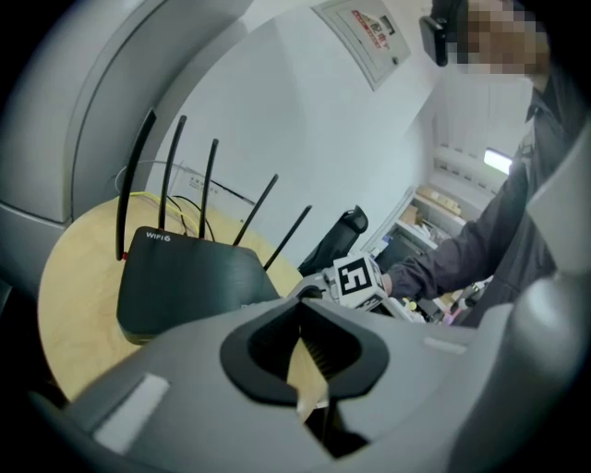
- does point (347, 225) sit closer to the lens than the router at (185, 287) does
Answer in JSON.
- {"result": false}
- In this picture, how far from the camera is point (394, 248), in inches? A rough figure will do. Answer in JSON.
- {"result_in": 61}
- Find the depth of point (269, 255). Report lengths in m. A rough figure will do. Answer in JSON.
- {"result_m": 0.47}
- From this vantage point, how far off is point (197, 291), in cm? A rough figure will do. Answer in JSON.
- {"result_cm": 16}
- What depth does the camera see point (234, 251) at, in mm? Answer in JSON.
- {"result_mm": 283}
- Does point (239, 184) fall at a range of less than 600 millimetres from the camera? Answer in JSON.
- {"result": true}
